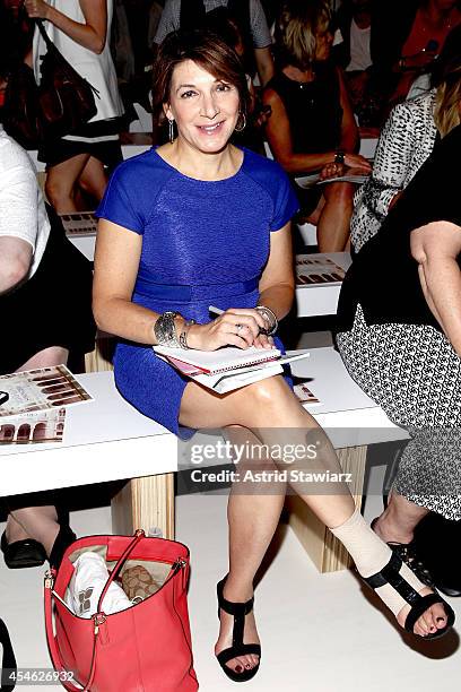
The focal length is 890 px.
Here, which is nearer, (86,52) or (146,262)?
(146,262)

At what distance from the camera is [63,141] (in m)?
3.82

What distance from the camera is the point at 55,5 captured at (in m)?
3.56

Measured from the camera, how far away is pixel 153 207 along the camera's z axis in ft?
6.83

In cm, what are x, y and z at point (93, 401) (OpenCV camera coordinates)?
(-35, 14, 227)

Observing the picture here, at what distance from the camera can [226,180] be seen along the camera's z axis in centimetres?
216

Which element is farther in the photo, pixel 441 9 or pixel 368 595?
pixel 441 9

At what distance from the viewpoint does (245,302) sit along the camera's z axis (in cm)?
225

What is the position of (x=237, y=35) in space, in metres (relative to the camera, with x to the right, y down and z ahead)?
(0.03, -1.25, 3.58)

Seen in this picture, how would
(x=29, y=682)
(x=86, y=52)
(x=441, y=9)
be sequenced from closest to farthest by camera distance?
(x=29, y=682), (x=86, y=52), (x=441, y=9)

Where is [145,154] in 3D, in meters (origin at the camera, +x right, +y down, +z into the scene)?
(-0.21, -0.46, 2.14)

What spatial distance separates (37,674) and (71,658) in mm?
227

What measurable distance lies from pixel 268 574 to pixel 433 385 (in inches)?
27.9

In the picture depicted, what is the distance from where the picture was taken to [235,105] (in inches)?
81.5

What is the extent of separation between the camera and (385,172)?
276cm

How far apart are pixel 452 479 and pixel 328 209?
1.80m

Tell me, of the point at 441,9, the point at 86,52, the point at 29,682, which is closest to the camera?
the point at 29,682

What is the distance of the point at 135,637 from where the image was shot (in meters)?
1.82

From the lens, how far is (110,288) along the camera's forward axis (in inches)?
81.9

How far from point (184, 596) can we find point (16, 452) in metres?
0.49

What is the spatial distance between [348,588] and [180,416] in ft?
2.40

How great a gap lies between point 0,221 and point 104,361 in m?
1.02

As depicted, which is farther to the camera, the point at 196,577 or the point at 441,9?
the point at 441,9
